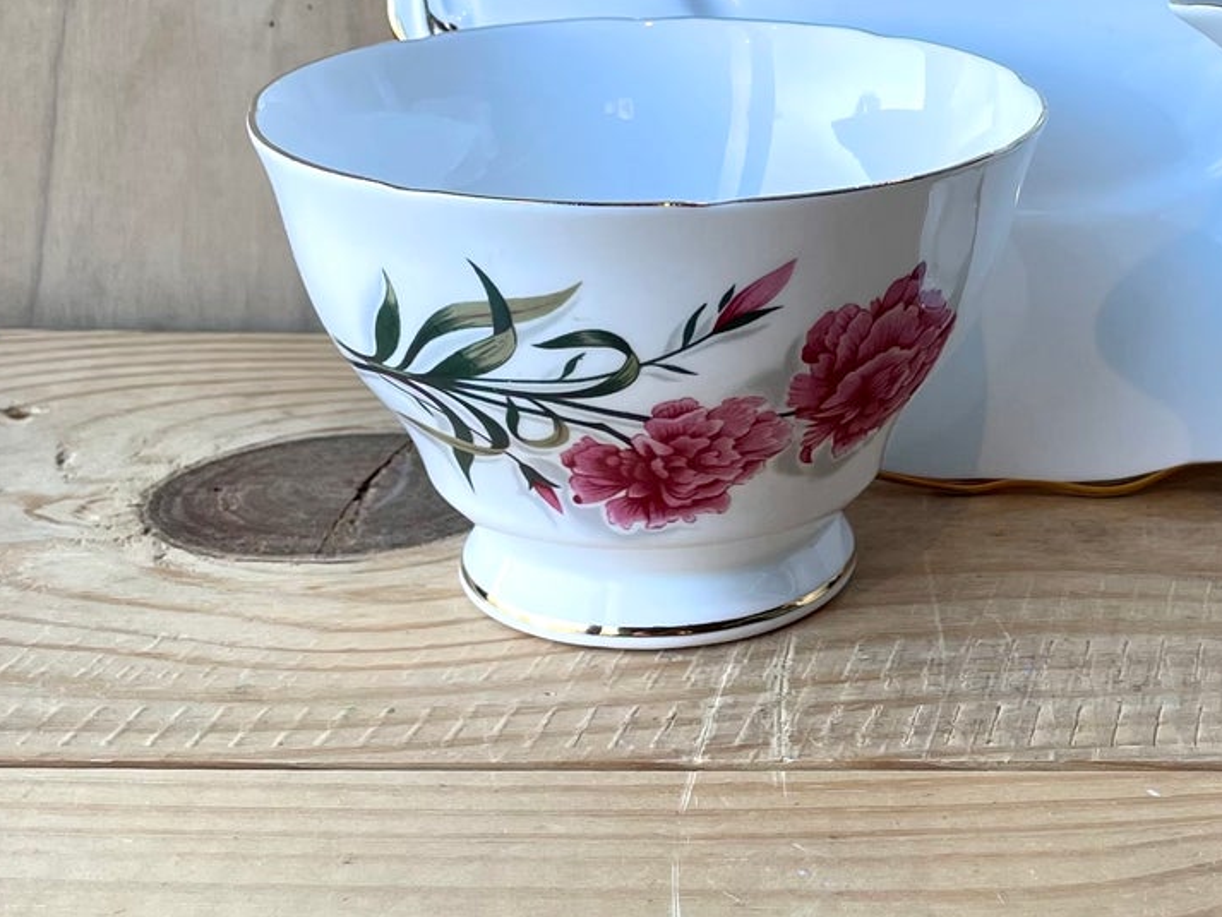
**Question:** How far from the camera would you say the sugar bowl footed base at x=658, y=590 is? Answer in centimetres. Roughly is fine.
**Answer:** In camera coordinates, the sugar bowl footed base at x=658, y=590 has a depth of 49 centimeters.

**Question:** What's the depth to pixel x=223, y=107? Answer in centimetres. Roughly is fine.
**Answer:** The scene depth at pixel x=223, y=107 is 62 centimeters.

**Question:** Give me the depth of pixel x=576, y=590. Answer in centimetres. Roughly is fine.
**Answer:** The depth of pixel x=576, y=590 is 49 centimeters.

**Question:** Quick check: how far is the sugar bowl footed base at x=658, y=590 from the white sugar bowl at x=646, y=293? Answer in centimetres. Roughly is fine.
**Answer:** A straight line from the sugar bowl footed base at x=658, y=590 to the white sugar bowl at x=646, y=293 would be 5 centimeters long.

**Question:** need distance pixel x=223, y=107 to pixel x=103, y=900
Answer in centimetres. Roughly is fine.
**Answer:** The Euclidean distance from pixel x=223, y=107 to pixel x=103, y=900 measures 22 centimeters.

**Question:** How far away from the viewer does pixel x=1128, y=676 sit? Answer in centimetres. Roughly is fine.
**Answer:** Measured from the camera, pixel x=1128, y=676 is 48 centimeters away.

